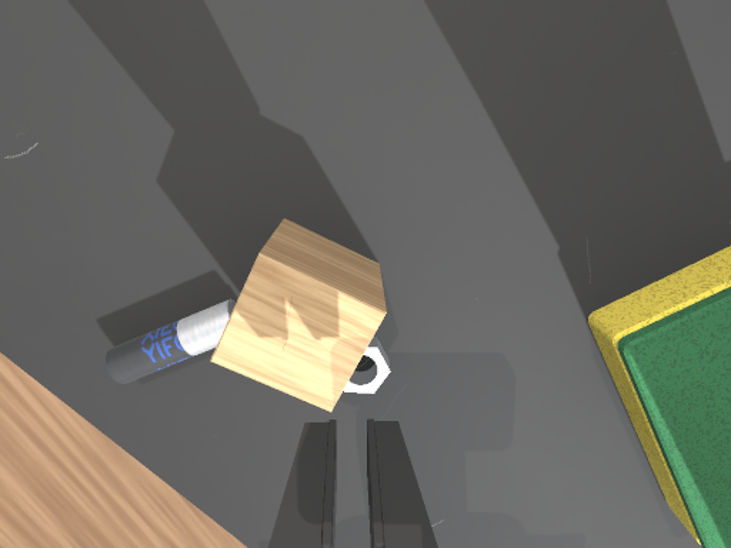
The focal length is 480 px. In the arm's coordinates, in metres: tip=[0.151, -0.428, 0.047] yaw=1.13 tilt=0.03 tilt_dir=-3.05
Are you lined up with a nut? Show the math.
Nut: at (371, 374)
Going straight down, the gripper lands at: (353, 323)
Offset right in the picture ≈ 0.007 m
Offset up in the picture ≈ -0.019 m
Picture right, in the arm's axes = (cos(yaw), sin(yaw)) = (cos(1.13), sin(1.13)) = (0.427, 0.904)
Picture up, in the arm's axes = (-sin(yaw), cos(yaw)) = (-0.904, 0.427)
Move = offset right · picture right + offset up · picture up = 0.007 · (0.427, 0.904) + (-0.019) · (-0.904, 0.427) = (0.020, -0.002) m
New position = tip + move = (0.151, -0.428) + (0.020, -0.002) = (0.171, -0.430) m
Length of the move = √(0.020² + (-0.002)²) = 0.02010 m
Lined up (within 0.02 m)? 0.02010 ≥ 0.02, so no
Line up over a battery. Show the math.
Battery: at (169, 344)
Going straight down, the gripper lands at: (353, 323)
Offset right in the picture ≈ -0.065 m
Offset up in the picture ≈ -0.002 m
Picture right, in the arm's axes = (cos(yaw), sin(yaw)) = (cos(1.13), sin(1.13)) = (0.427, 0.904)
Picture up, in the arm's axes = (-sin(yaw), cos(yaw)) = (-0.904, 0.427)
Move = offset right · picture right + offset up · picture up = -0.065 · (0.427, 0.904) + (-0.002) · (-0.904, 0.427) = (-0.026, -0.060) m
New position = tip + move = (0.151, -0.428) + (-0.026, -0.060) = (0.125, -0.488) m
Length of the move = √((-0.026)² + (-0.060)²) = 0.065 m
Lined up before the move (within 0.02 m)? 0.065 ≥ 0.02, so no
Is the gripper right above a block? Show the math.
Block: at (303, 316)
Going straight down, the gripper lands at: (353, 323)
Offset right in the picture ≈ -0.013 m
Offset up in the picture ≈ 0.024 m
Picture right, in the arm's axes = (cos(yaw), sin(yaw)) = (cos(1.13), sin(1.13)) = (0.427, 0.904)
Picture up, in the arm's axes = (-sin(yaw), cos(yaw)) = (-0.904, 0.427)
Move = offset right · picture right + offset up · picture up = -0.013 · (0.427, 0.904) + 0.024 · (-0.904, 0.427) = (-0.027, -0.002) m
New position = tip + move = (0.151, -0.428) + (-0.027, -0.002) = (0.124, -0.430) m
Length of the move = √((-0.027)² + (-0.002)²) = 0.027 m
Lined up (within 0.02 m)? 0.027 ≥ 0.02, so no
